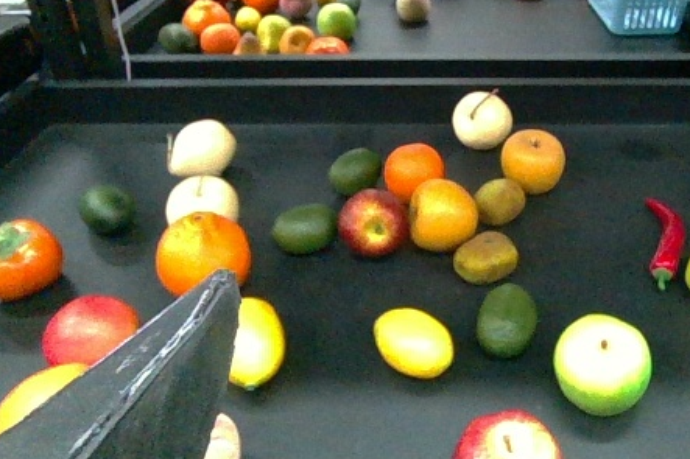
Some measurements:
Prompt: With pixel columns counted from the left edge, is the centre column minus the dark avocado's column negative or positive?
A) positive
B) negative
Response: B

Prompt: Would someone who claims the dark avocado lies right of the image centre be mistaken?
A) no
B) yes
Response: A

